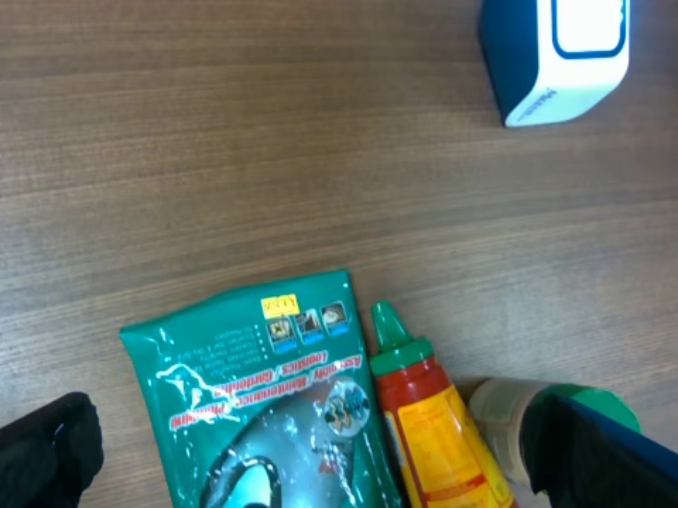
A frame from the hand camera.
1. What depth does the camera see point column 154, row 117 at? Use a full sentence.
Seen from the camera, point column 154, row 117 lies at a depth of 28.8cm.
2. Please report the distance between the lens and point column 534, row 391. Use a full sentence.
The range from the camera to point column 534, row 391 is 27.6cm.
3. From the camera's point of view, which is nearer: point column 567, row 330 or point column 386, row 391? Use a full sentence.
Point column 567, row 330 and point column 386, row 391 differ in depth, and the closer of them is point column 386, row 391.
